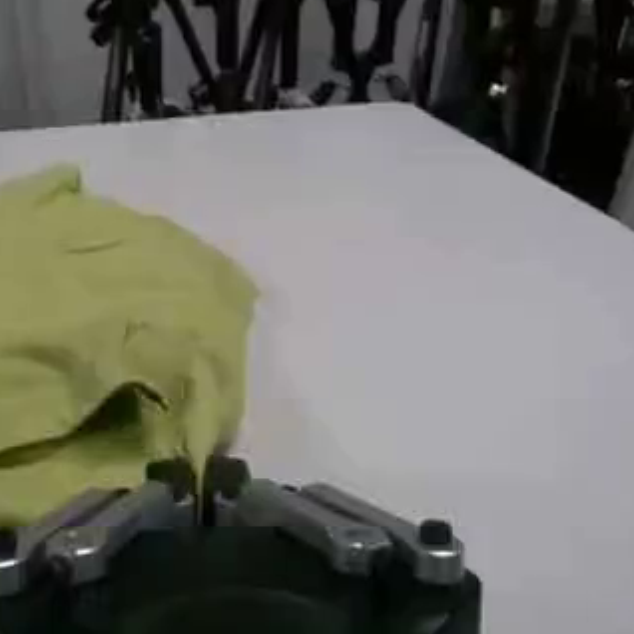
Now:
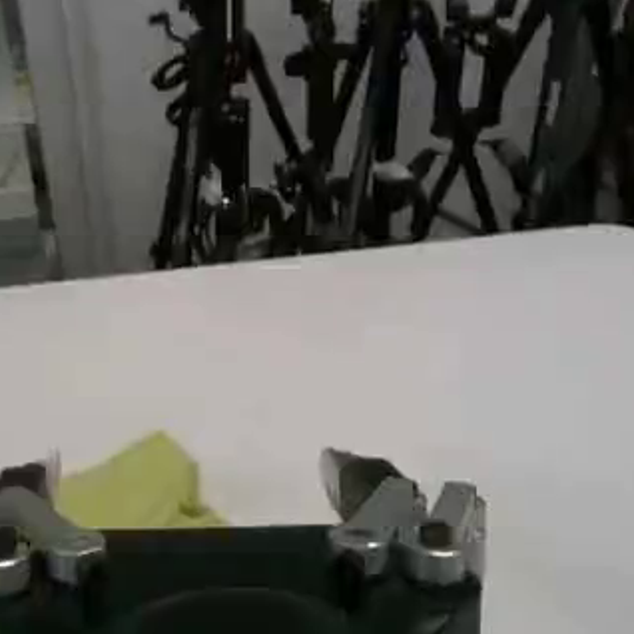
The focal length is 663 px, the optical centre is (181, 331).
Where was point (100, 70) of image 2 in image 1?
[42, 5]
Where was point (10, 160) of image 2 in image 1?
out of view
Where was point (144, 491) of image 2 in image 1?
[20, 217]
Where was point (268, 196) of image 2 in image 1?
[181, 113]
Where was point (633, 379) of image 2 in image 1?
[347, 174]
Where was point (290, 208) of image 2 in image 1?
hidden
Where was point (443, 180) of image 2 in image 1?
hidden
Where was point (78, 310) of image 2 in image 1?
out of view
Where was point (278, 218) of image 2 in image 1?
hidden
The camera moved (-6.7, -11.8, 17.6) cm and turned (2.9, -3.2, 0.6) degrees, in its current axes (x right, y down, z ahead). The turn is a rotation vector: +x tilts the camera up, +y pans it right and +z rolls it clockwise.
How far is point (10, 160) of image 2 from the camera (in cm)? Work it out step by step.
In image 1: out of view, so can't triangulate
Depth ≈ 99.7 cm
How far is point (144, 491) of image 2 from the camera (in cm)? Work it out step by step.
In image 1: (20, 217)
Lens distortion: small
With the camera's turn undone = (20, 217) rotated by (-2.9, 3.2, -0.6) degrees = (59, 254)
Parallax in y = 254 - 491 = -237 px
Pixels from centre = 254 - 331 = -77 px
Depth = (focal length × move down - pixels from centre × move ahead) / parallax = (663 × (-11.8) - (-77) × 17.6) / (-237) = (-7823.4 - (-1355.2)) / (-237) = -6468.2 / (-237) = 27.3 cm
